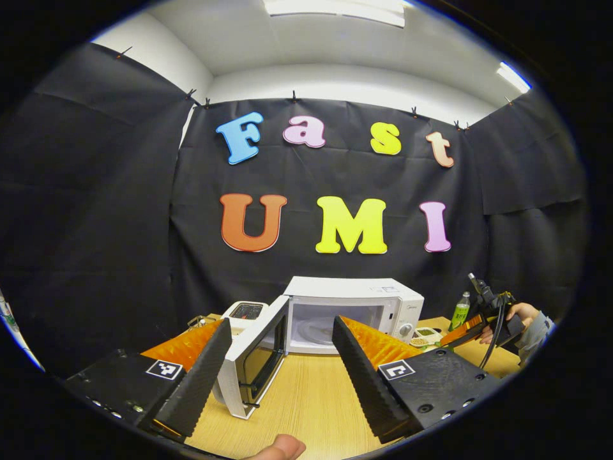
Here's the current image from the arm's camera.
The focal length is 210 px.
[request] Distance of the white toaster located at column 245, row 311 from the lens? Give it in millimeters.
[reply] 528 millimeters
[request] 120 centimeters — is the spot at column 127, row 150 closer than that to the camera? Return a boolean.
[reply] True
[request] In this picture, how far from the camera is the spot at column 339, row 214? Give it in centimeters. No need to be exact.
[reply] 92 centimeters
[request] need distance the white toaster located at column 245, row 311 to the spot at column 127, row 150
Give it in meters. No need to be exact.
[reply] 0.86 meters
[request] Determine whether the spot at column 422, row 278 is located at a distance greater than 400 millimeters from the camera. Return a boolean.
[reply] True
